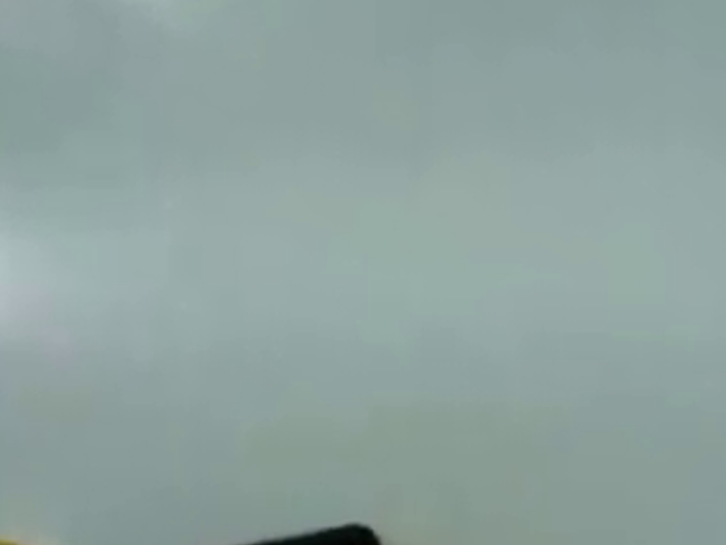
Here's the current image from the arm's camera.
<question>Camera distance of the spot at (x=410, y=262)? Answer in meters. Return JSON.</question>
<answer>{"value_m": 0.155}</answer>
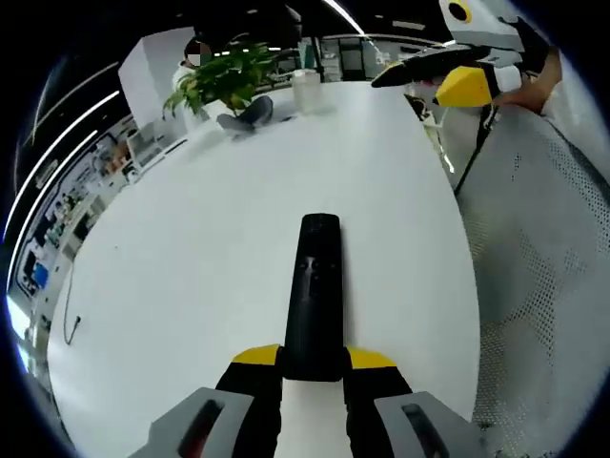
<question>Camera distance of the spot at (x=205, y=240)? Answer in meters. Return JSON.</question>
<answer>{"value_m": 0.229}</answer>
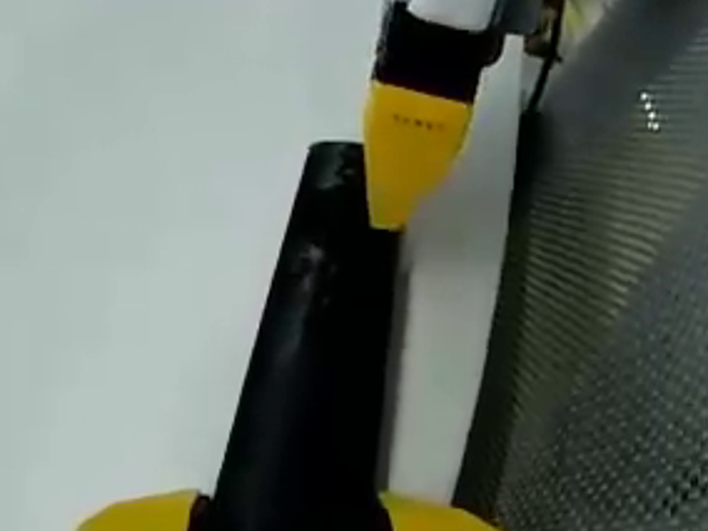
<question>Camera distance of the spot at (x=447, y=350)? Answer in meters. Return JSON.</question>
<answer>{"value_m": 0.162}</answer>
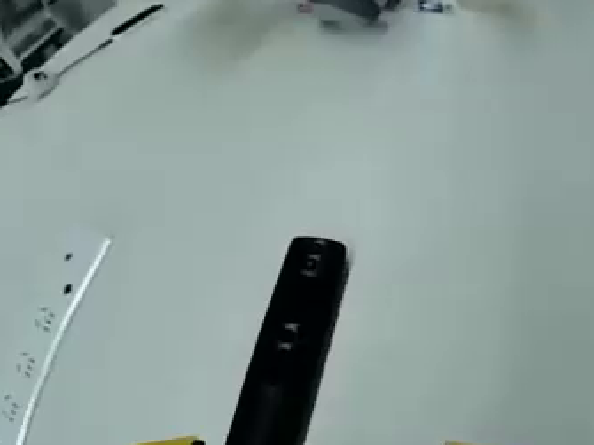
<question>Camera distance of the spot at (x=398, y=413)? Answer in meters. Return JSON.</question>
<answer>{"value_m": 0.179}</answer>
